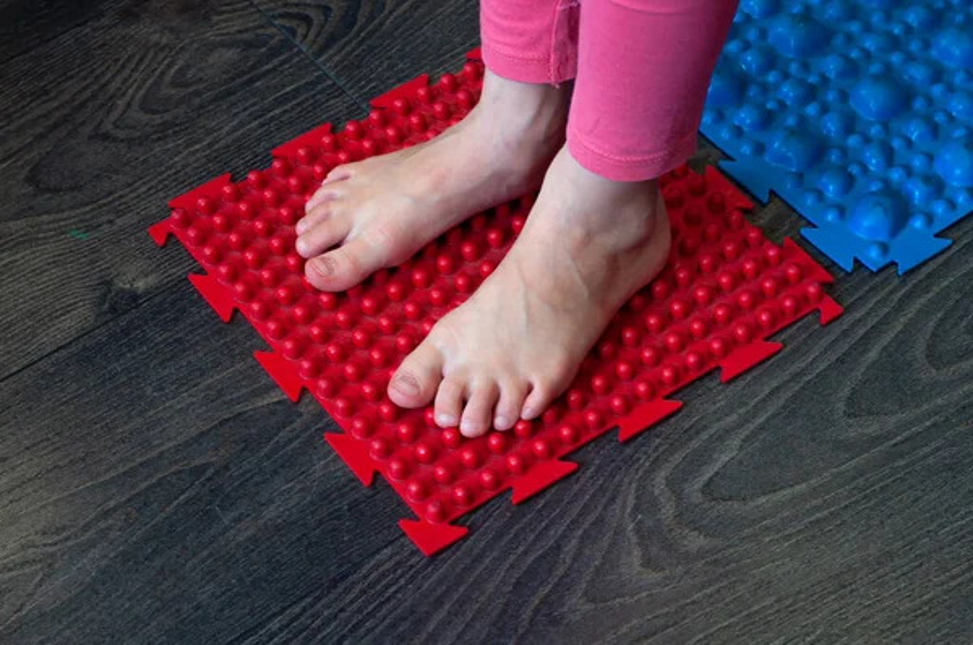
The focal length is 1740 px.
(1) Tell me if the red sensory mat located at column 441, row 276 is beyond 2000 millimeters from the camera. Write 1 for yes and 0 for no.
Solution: 0
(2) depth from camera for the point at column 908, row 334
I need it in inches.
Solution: 34.9 inches
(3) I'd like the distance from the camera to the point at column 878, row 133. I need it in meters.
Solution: 0.968 meters
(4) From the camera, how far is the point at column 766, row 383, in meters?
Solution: 0.870 meters
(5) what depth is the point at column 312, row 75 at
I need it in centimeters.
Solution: 101.5 centimeters
